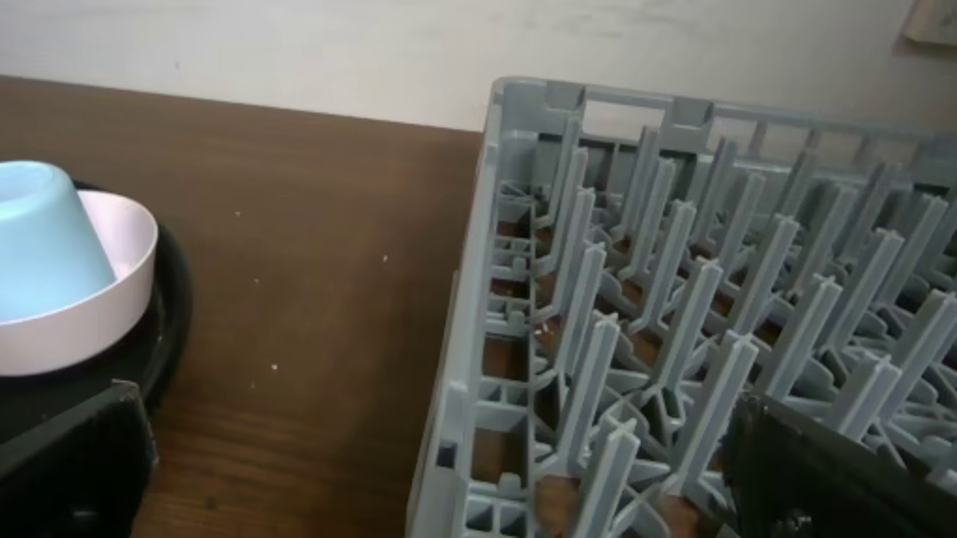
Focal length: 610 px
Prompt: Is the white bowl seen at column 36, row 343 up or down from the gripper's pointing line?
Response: down

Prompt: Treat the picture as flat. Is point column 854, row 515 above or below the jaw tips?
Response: below

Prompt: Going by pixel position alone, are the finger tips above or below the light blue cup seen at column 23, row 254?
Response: below

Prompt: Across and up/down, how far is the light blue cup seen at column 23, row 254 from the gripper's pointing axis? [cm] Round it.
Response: left: 20 centimeters, down: 7 centimeters

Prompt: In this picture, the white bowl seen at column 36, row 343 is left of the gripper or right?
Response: left

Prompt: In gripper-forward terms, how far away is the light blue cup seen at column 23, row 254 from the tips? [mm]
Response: 175 millimeters

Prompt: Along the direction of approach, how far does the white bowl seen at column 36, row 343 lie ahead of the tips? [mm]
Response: 156 millimeters

